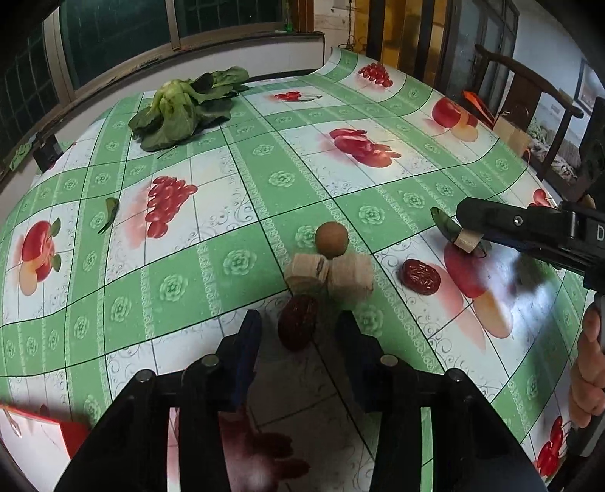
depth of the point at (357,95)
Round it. 13 inches
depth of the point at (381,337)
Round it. 5 inches
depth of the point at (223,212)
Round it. 7 inches
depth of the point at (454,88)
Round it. 56 inches
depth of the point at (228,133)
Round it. 10 inches
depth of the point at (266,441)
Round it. 3 inches
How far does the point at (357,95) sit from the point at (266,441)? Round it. 18 inches
